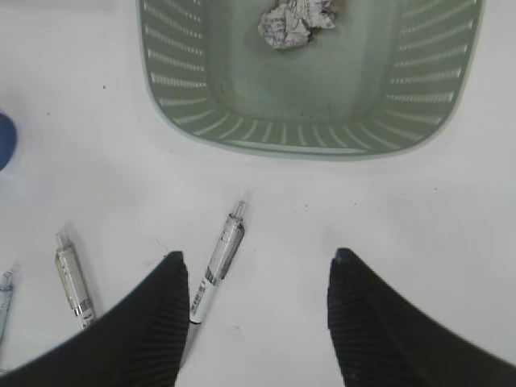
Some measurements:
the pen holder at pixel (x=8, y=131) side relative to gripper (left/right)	Left.
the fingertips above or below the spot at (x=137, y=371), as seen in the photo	Above.
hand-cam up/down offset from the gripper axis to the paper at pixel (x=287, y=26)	Up: 0.057 metres.
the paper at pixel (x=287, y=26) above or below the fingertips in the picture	Above.
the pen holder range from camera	0.280 metres.
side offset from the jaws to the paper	Right: 0.023 metres.
